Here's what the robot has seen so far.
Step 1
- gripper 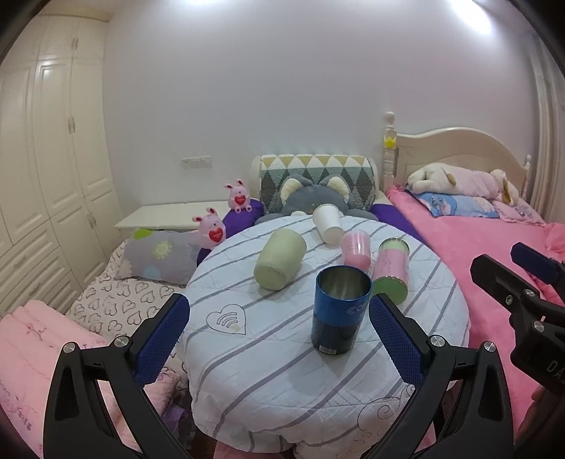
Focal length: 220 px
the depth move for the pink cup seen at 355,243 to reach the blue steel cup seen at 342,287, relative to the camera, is closer
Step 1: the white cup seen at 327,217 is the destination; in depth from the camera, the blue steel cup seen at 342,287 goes farther
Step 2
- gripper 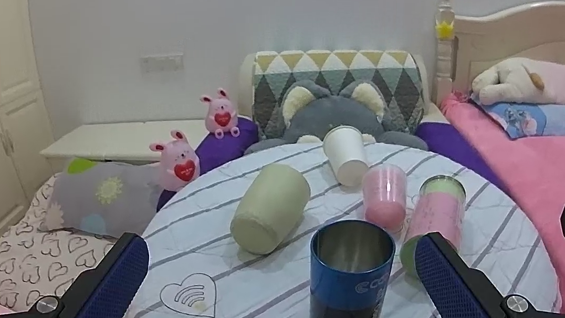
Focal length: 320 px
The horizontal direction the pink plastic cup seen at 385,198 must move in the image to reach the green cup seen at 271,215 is left.
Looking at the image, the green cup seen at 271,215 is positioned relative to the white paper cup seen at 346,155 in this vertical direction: down.
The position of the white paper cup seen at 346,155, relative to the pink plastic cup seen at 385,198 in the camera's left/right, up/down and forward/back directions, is 2.7 cm left, 4.9 cm up and 11.2 cm forward.
